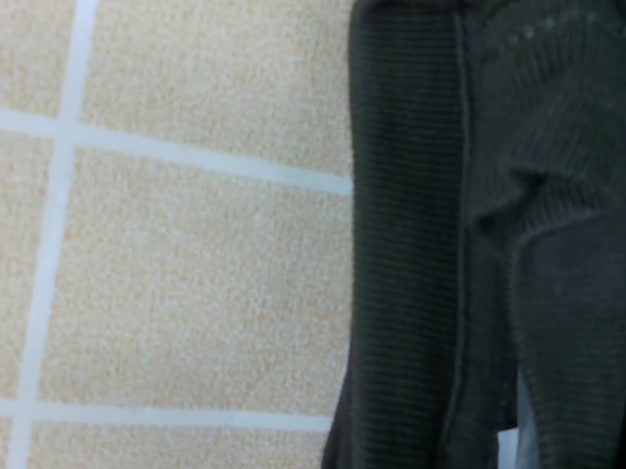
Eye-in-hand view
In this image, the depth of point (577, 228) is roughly 8.8 centimeters.
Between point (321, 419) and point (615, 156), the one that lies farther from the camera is point (321, 419).
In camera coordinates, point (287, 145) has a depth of 10.6 centimeters.
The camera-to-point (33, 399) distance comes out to 10.4 centimeters.
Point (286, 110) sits 10.5 centimeters from the camera.
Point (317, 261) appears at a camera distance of 11.1 centimeters.
